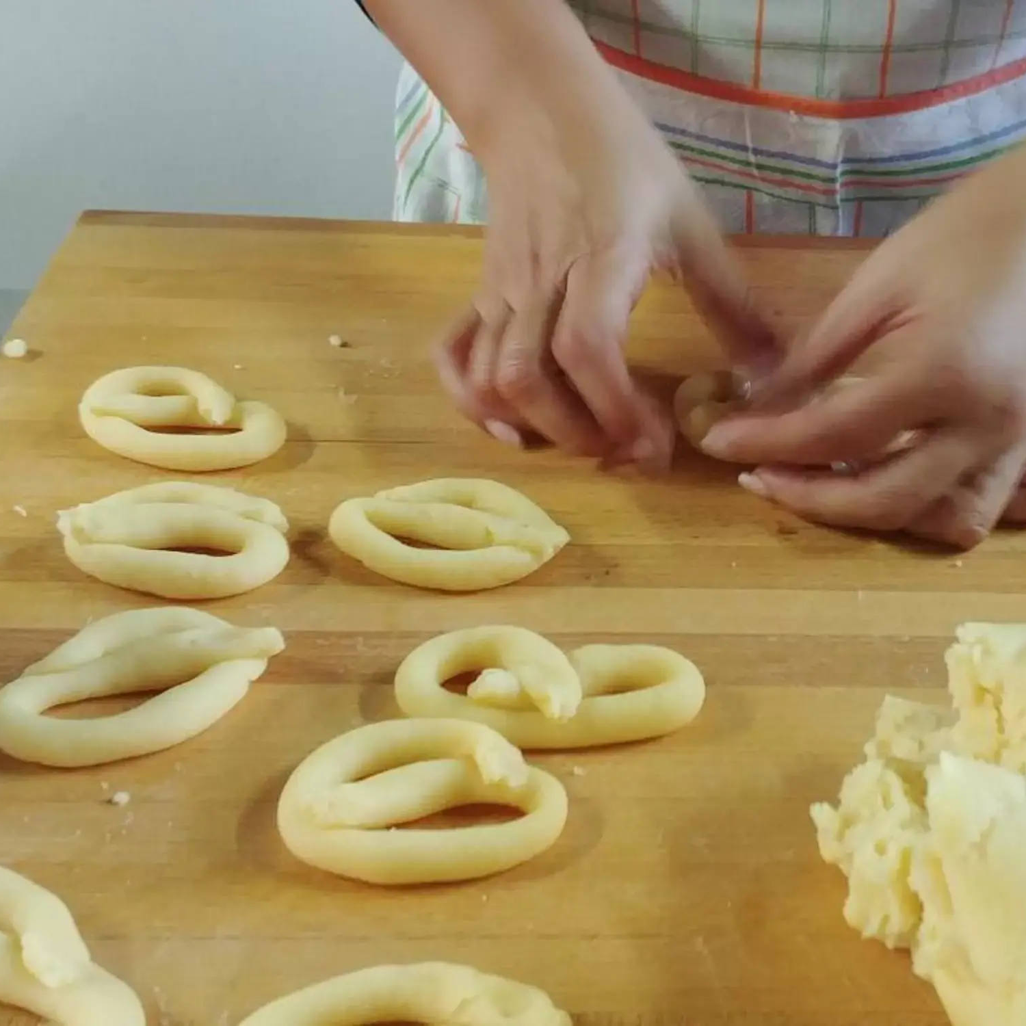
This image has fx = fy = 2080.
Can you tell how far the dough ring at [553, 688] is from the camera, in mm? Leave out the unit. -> 620
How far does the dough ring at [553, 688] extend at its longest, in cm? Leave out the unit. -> 9.2
